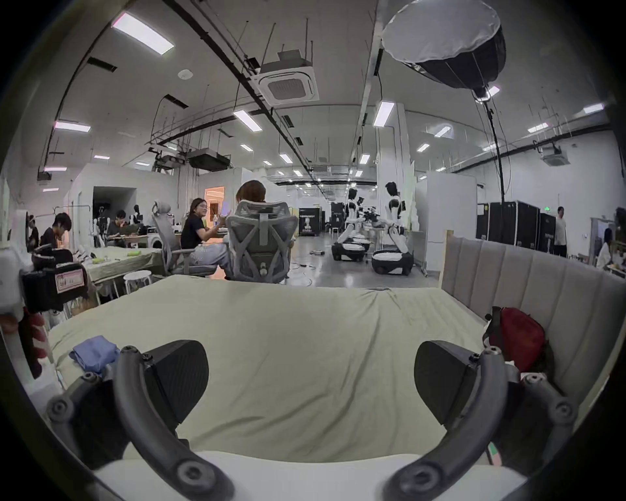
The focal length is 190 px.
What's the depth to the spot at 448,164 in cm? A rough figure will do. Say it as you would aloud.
Six hundred two centimetres
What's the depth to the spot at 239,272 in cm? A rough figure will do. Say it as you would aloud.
One hundred forty-two centimetres
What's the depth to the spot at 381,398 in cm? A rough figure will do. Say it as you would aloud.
Thirty-four centimetres
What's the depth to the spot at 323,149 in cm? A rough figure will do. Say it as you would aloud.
Seven hundred fifty-three centimetres
